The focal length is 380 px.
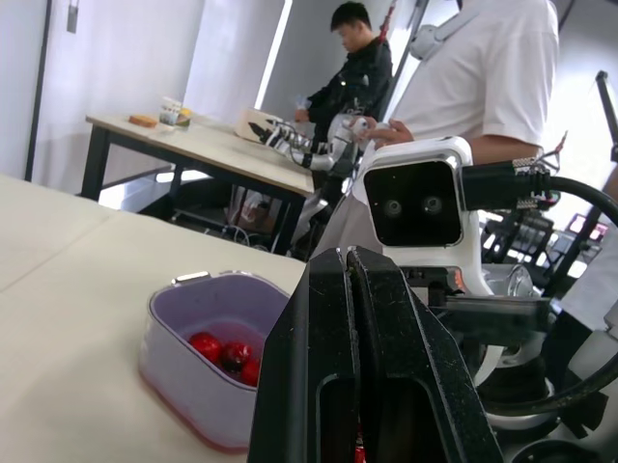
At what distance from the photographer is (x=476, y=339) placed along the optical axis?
161 mm

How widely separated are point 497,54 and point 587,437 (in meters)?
0.815

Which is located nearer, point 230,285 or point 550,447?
point 550,447

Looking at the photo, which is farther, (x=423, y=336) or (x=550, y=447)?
(x=550, y=447)

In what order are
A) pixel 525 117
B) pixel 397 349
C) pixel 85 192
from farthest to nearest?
pixel 85 192
pixel 525 117
pixel 397 349

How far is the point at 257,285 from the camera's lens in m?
0.413

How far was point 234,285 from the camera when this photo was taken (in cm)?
41.0

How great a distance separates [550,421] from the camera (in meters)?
0.271

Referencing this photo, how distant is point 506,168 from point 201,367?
0.784ft

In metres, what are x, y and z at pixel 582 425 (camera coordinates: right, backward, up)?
(0.188, -0.259, -0.135)

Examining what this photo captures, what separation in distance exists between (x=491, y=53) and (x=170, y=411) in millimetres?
928

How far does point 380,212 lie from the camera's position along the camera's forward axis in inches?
6.92

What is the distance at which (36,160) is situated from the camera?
109.6 cm

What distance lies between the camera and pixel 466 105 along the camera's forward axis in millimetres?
888

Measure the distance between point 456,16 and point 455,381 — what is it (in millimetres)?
1055

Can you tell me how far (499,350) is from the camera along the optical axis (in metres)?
0.167

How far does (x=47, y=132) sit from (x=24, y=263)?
88.9 cm

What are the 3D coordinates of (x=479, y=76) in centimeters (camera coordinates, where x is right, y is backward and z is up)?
(38.9, -86.5, 35.6)

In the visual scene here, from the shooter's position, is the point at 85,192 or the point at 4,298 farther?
the point at 85,192

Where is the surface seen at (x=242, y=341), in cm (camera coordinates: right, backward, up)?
(-7.1, -39.6, -11.6)

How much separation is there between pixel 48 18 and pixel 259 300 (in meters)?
1.102

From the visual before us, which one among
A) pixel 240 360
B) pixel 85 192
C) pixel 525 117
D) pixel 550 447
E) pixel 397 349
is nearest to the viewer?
pixel 397 349

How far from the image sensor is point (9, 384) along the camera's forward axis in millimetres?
281
